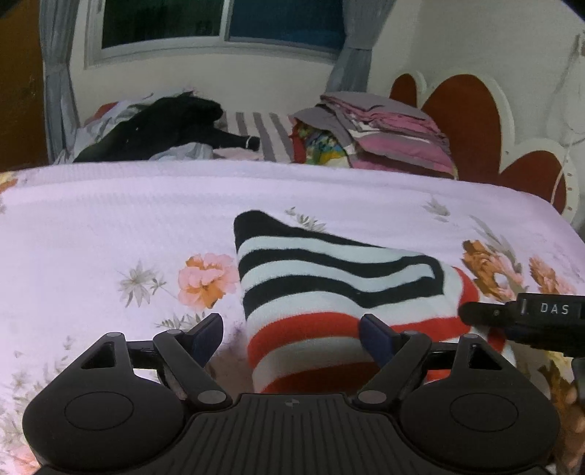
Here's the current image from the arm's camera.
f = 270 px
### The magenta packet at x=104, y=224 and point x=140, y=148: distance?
not visible

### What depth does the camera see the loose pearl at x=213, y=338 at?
not in the image

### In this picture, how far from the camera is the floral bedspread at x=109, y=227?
0.253 metres

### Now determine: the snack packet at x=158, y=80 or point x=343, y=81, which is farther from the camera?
no snack packet visible

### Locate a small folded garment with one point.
x=329, y=292

